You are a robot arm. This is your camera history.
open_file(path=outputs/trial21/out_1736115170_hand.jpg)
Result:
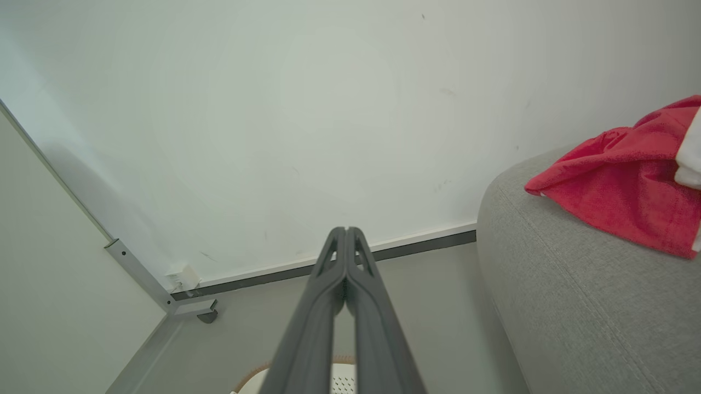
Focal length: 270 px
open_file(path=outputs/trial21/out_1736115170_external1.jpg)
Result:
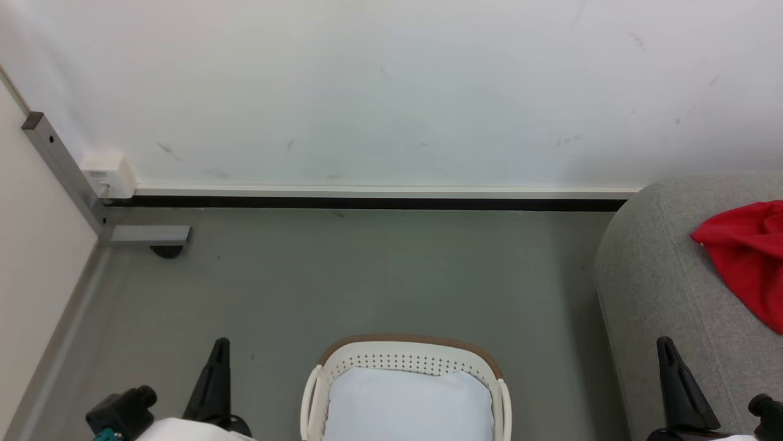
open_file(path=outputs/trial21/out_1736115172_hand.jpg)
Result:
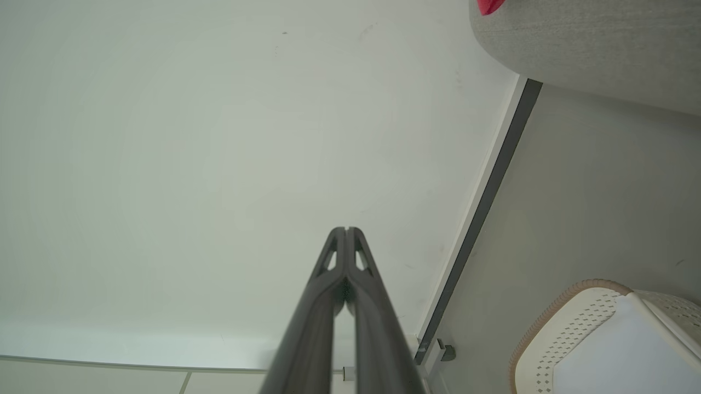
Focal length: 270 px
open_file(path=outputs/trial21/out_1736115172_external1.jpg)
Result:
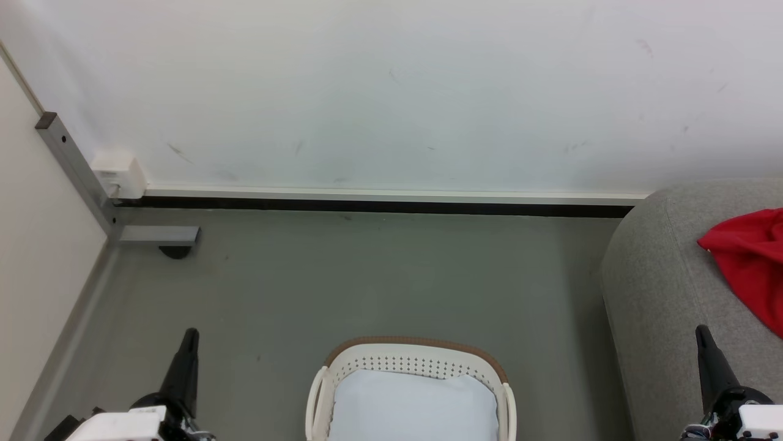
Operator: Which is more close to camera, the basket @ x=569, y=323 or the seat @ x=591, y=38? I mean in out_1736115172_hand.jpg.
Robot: The seat sits closer.
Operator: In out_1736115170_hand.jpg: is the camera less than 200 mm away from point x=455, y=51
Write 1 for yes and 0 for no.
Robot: 0
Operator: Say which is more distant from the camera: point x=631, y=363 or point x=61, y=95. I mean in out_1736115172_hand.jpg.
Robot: It would be point x=61, y=95.
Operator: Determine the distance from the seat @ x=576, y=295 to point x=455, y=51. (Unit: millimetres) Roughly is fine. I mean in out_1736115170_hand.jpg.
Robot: approx 522 mm
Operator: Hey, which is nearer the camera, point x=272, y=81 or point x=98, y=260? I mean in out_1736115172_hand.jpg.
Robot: Should be point x=272, y=81.
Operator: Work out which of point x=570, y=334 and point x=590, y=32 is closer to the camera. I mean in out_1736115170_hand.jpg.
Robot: I'd say point x=570, y=334.
